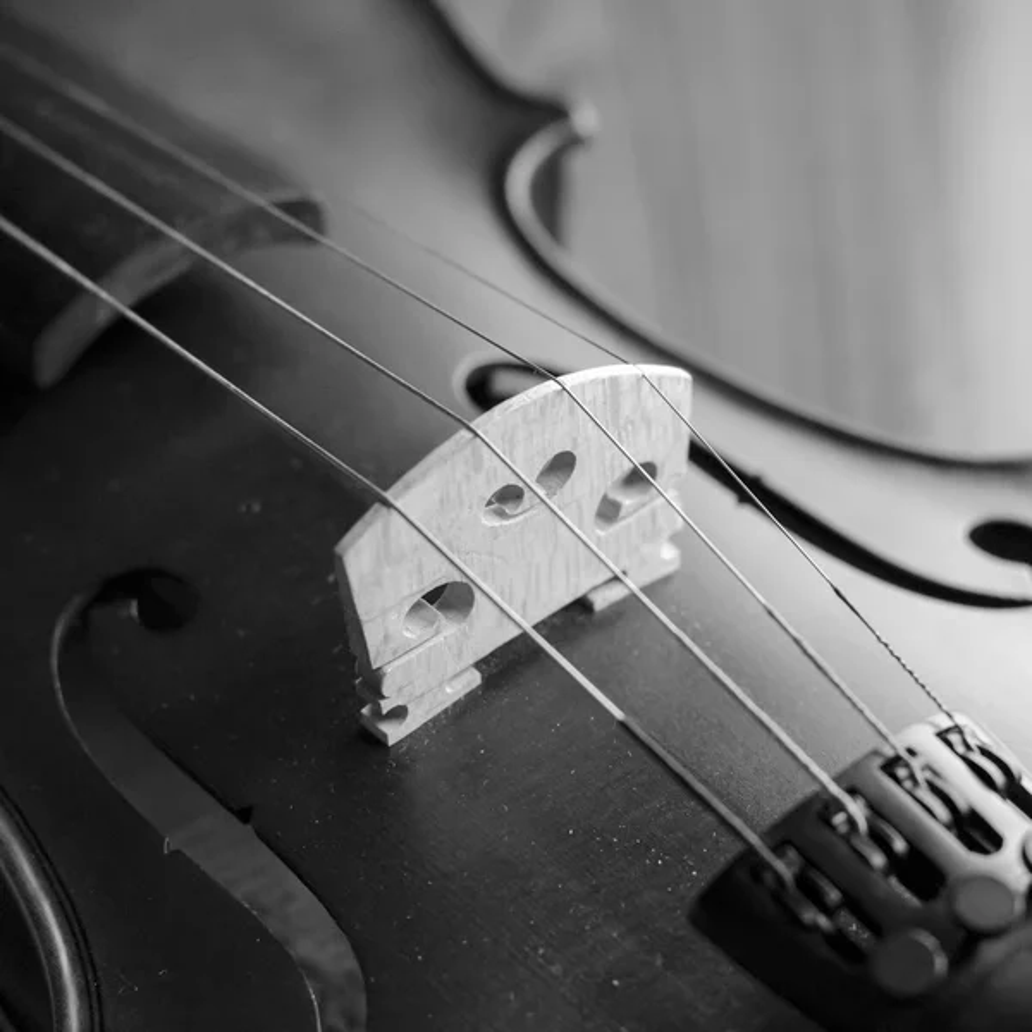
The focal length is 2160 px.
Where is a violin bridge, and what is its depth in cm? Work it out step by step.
Position in the image: (511, 535)
Edge pixels: (360, 669), (690, 380)
Span in pixels = sqrt((690 - 360)^2 + (669 - 380)^2) = 439 px
Actual span: about 4.1 cm
Depth = focal length * actual span / span in pixels = 2160 * 4.1 / 439 = 20.2 cm
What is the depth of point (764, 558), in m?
0.220
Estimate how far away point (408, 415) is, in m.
0.238
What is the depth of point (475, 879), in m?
0.190
